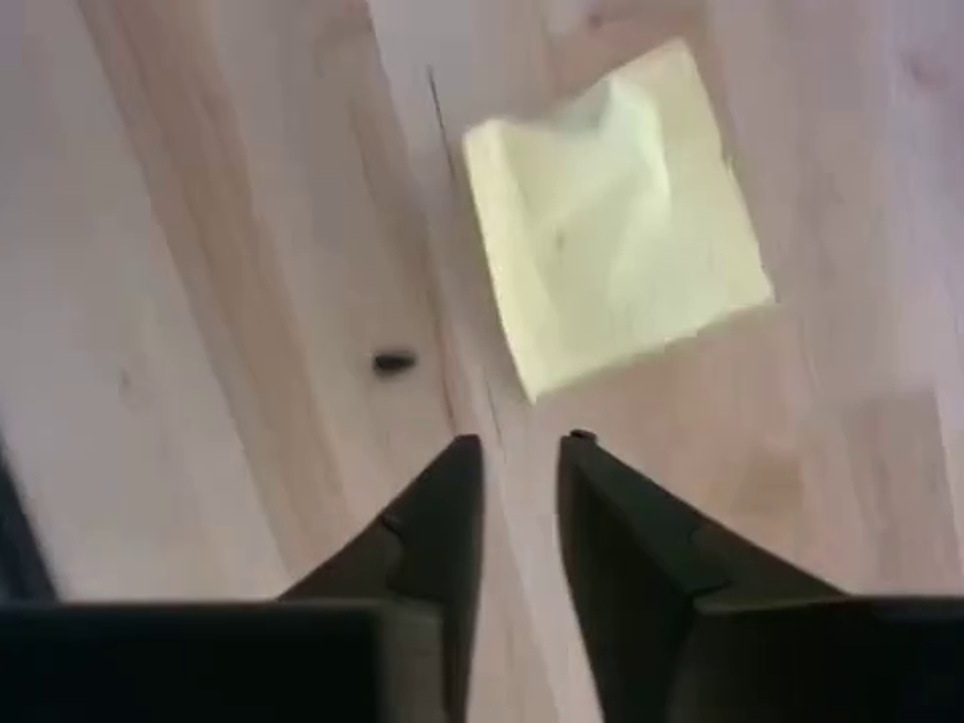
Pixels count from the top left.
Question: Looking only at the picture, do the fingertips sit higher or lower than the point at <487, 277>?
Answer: lower

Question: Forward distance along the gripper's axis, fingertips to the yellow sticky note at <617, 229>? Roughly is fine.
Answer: 0.09 meters

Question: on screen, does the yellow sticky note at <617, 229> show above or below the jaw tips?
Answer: above

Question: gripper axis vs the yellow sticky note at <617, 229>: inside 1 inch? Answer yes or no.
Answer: no

